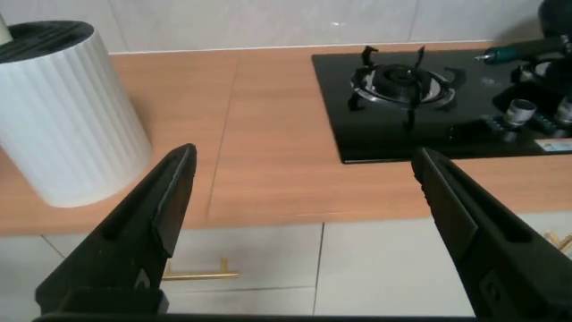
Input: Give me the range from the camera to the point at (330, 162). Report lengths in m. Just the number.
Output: 0.45
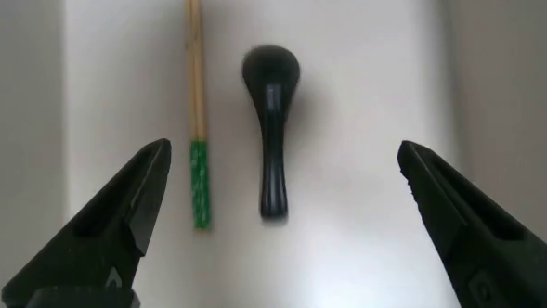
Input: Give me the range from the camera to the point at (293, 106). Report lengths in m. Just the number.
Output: 0.25
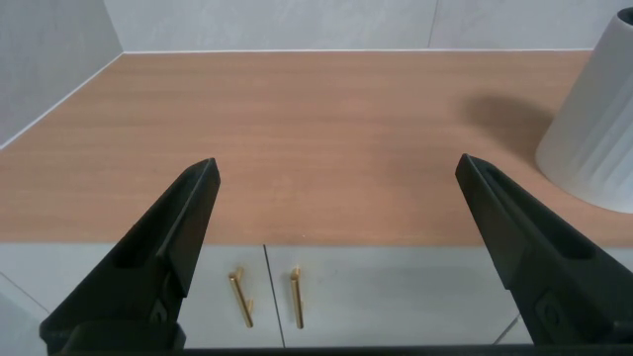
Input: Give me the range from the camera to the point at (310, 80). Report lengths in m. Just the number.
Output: 0.69
